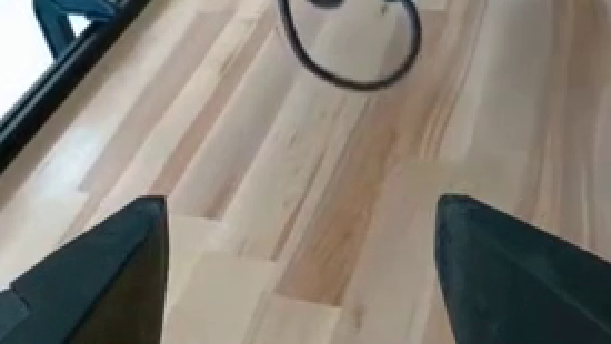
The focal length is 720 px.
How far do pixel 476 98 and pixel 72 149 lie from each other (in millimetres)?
290

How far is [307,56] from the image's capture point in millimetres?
551

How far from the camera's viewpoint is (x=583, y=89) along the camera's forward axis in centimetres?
47.7

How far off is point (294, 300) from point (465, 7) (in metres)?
0.30

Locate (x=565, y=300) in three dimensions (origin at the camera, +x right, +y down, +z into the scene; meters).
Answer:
(0.026, 0.013, 0.076)

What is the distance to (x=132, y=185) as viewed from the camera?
482mm

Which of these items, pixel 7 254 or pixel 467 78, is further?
pixel 467 78

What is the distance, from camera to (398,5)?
58.6 cm

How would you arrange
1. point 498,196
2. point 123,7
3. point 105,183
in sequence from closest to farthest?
point 498,196 → point 105,183 → point 123,7

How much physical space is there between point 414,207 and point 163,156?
17.9cm

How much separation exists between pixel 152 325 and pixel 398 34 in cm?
48.8

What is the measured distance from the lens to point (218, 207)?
0.45 m

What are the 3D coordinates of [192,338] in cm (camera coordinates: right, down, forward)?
(-6.1, 8.7, 38.5)

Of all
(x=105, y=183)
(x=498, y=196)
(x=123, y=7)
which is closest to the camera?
(x=498, y=196)

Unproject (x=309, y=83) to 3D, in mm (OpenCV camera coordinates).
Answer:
(2, -66, 531)

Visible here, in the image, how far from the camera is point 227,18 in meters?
0.62

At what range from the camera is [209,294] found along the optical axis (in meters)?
0.41

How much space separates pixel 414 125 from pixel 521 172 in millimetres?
77

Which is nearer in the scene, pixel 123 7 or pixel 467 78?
pixel 467 78

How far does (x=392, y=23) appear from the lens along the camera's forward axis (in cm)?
57.2

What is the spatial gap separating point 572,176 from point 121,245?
0.38 meters

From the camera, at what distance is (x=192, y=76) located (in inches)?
22.23
